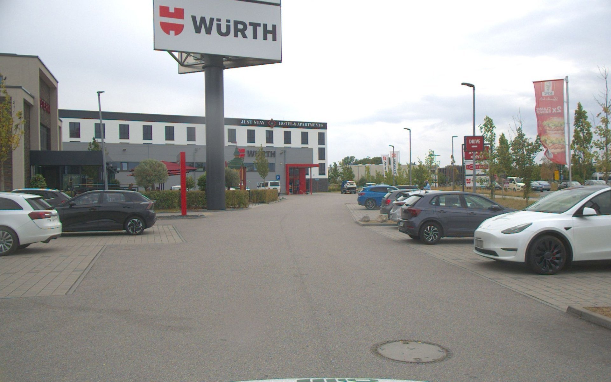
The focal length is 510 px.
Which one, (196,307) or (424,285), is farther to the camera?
(424,285)

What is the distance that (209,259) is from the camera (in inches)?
459

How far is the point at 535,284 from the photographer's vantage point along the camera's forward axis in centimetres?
838

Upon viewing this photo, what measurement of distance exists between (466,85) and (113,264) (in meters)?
17.6

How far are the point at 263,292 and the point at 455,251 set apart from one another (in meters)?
6.65

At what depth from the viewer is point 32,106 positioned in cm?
3272

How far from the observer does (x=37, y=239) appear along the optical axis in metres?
12.6

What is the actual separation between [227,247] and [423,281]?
22.0 ft

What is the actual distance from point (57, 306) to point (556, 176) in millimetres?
82723

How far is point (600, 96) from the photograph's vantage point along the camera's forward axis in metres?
20.5

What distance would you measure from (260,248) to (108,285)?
5.60 meters

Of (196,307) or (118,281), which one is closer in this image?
(196,307)

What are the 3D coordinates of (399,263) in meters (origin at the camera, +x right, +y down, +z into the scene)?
(1.87, 1.51, 10.81)

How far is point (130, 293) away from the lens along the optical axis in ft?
25.5

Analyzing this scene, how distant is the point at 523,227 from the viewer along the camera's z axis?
376 inches

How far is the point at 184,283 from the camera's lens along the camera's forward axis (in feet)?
27.9

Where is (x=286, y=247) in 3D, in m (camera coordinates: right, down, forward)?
(-0.66, 1.55, 14.02)

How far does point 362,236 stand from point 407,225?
240 cm

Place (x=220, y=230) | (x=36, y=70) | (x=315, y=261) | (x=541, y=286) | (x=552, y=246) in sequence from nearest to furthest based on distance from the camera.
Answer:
(x=541, y=286) < (x=552, y=246) < (x=315, y=261) < (x=220, y=230) < (x=36, y=70)

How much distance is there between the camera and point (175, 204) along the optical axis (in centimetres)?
3251

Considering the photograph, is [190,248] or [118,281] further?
[190,248]

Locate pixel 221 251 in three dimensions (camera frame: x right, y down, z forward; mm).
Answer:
(-2271, 1541, 13140)

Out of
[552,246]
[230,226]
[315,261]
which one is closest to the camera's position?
[552,246]
